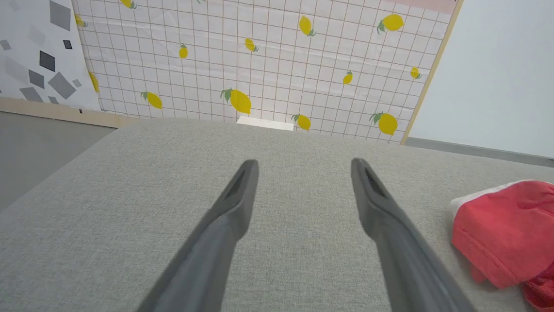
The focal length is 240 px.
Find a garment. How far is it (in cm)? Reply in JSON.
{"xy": [528, 226], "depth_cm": 21.9}
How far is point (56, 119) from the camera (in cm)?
104.0
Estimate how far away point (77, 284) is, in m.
0.183
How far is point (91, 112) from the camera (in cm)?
101.2
